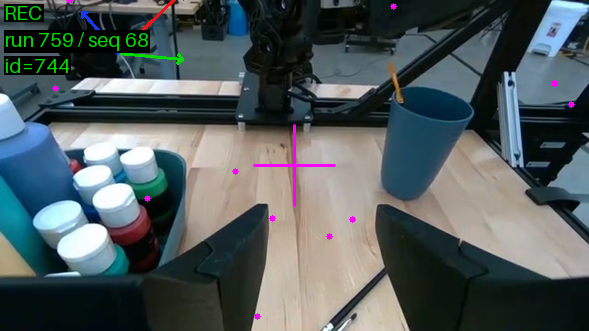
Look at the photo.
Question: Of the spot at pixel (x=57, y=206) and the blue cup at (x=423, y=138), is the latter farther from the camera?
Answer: yes

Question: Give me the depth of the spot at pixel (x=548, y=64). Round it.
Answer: 3.55 m

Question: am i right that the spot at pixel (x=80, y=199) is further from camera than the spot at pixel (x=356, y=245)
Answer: no

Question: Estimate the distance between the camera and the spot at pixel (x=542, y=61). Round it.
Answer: 3.68 m

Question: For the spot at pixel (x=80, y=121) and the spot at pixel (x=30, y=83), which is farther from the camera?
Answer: the spot at pixel (x=30, y=83)

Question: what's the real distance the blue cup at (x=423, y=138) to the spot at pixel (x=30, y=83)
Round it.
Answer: 3.19 m

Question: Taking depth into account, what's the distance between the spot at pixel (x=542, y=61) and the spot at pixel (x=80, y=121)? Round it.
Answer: 4.84 m

